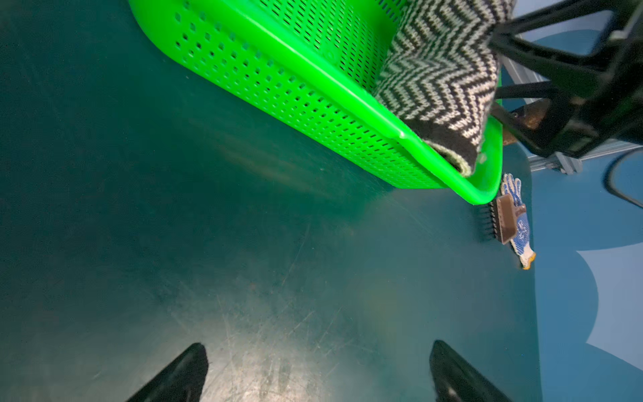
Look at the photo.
how far away is the spot at (538,164) from the camera in this shot
[inches]

~25.6 inches

Pick the farther one: the spot at (532,389) or the spot at (276,245).

The spot at (532,389)

From where the camera stands, is the spot at (541,217) or the spot at (68,169) closer?

The spot at (68,169)

How far away from the viewer does the spot at (554,51) sit? [inches]

~5.6 inches

